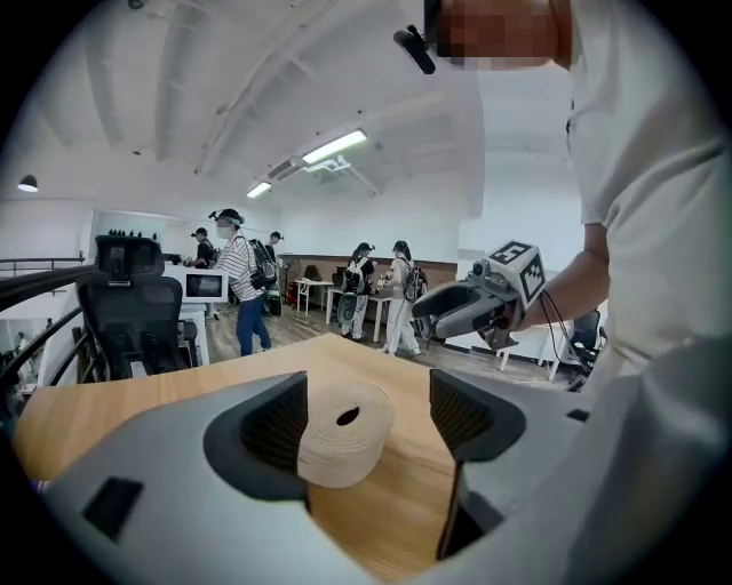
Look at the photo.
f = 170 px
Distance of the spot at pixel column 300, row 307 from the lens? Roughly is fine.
4.2 m
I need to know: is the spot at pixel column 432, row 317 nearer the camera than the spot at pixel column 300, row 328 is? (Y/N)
Y
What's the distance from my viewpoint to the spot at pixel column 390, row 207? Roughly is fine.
3.3 m
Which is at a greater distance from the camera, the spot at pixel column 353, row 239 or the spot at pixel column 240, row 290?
the spot at pixel column 353, row 239
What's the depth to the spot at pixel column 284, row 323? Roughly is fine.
3.0 m
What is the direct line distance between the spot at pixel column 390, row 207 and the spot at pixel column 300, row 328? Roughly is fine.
2.9 m
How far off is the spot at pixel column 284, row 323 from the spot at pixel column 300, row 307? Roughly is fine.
1.2 m
